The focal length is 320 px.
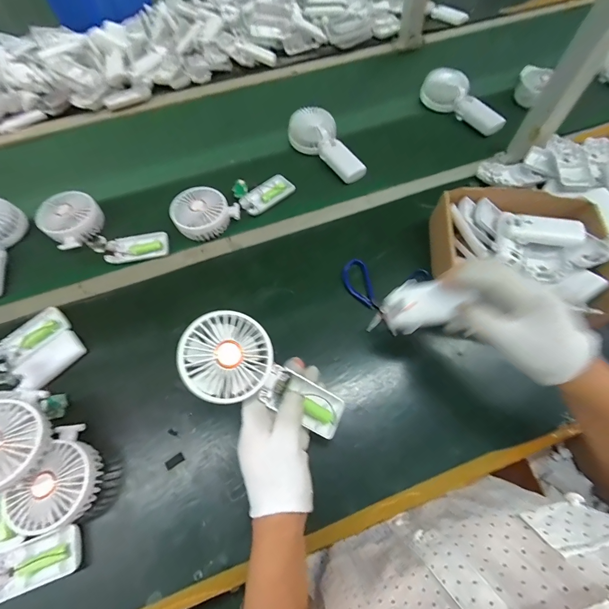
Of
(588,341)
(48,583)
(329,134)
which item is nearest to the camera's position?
(588,341)

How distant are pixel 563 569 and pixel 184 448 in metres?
0.365

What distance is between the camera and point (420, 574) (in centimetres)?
24.1

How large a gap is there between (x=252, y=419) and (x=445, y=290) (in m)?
0.239

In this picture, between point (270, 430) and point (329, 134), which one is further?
point (329, 134)

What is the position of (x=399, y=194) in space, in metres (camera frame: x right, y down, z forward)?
(0.170, -0.198, 0.576)

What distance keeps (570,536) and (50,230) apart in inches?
27.98

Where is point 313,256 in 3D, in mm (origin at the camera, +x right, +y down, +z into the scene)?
(15, -76, 515)

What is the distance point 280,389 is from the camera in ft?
1.086

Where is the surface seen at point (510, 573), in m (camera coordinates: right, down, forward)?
(0.139, 0.181, 0.216)

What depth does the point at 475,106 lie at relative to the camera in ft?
2.046

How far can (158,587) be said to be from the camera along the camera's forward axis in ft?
1.105

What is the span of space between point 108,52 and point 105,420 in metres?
0.773

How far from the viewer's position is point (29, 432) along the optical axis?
0.332 metres

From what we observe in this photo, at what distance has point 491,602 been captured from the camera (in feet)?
0.668

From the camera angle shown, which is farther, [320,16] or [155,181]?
[320,16]

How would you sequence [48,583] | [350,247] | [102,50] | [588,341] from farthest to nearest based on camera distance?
[102,50]
[350,247]
[48,583]
[588,341]

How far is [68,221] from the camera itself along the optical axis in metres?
0.515

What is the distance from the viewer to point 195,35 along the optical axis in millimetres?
715

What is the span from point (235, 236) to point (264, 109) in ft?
0.987

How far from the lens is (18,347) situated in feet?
1.456

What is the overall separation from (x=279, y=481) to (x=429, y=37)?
1048mm

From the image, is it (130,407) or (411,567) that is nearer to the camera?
(411,567)
